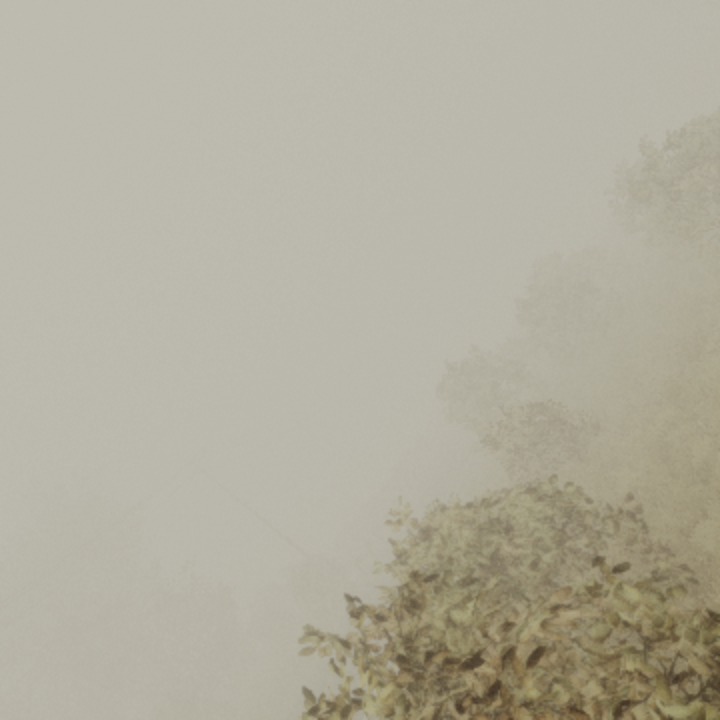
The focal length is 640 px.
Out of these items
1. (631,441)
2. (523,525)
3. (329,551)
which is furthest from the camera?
(329,551)

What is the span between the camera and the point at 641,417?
44.6 ft

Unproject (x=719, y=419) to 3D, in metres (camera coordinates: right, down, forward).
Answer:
(5.19, 0.83, 10.32)

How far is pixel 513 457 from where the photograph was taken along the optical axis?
15.1m

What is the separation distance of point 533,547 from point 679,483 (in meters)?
2.76

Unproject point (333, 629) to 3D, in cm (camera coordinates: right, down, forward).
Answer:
(-140, 1148, 2824)

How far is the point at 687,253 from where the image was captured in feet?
71.3

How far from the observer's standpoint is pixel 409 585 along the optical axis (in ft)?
18.4

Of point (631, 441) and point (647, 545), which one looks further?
point (631, 441)

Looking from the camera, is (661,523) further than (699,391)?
No

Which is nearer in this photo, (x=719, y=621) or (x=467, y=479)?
(x=719, y=621)

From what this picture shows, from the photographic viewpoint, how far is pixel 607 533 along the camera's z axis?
8191mm

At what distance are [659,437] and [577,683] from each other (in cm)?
798

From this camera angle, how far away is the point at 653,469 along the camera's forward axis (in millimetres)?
10342

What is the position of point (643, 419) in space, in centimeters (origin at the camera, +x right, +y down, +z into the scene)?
(554, 113, 1382)

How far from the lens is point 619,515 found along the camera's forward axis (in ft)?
28.0

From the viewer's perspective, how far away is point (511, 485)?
17.5m

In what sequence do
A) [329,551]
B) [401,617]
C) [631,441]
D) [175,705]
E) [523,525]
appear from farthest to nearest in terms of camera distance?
1. [329,551]
2. [175,705]
3. [631,441]
4. [523,525]
5. [401,617]

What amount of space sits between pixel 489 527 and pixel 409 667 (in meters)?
3.58
